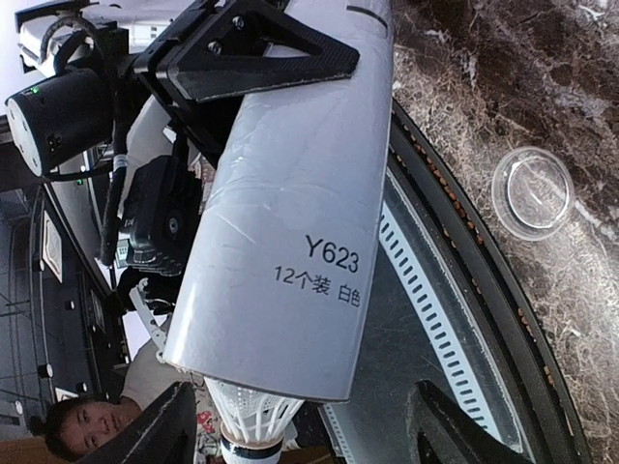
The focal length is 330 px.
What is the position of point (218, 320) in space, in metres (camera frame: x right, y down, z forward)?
(-0.022, 0.024, 0.085)

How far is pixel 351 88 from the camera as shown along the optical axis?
0.122 metres

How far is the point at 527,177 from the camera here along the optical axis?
0.660 ft

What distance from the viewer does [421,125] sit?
285 mm

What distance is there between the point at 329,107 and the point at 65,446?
1.033 metres

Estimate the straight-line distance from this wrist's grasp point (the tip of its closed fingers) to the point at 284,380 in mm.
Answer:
20

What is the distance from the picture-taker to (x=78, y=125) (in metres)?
0.162

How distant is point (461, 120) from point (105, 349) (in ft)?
19.380

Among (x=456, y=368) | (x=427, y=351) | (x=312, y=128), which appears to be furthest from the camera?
(x=427, y=351)

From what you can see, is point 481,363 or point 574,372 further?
point 481,363

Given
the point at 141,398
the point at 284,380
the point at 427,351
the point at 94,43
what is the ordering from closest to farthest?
the point at 284,380 → the point at 94,43 → the point at 427,351 → the point at 141,398

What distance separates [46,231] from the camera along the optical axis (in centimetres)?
400.8

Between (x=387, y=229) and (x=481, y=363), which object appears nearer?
(x=481, y=363)

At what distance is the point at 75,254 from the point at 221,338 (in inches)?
229.88

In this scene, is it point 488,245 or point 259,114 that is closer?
point 259,114

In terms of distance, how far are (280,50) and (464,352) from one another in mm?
293

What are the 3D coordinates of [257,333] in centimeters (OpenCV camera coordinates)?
(-1.1, 2.6, 8.3)

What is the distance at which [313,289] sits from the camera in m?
0.090

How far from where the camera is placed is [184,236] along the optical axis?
152 millimetres

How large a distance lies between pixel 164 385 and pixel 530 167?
1.119 metres

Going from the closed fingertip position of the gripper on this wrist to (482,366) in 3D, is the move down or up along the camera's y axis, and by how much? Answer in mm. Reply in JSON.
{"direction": "down", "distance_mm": 72}

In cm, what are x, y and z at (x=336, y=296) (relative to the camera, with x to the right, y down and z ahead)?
(1.0, 1.8, 9.2)

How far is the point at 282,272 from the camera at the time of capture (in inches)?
3.53

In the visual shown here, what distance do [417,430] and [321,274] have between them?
5.9 cm

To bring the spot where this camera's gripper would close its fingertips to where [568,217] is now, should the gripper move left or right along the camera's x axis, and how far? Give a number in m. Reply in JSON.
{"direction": "right", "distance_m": 0.183}

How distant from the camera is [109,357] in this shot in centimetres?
464.3

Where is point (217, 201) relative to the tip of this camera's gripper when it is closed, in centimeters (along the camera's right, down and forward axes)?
(-2.9, -6.2, 1.6)
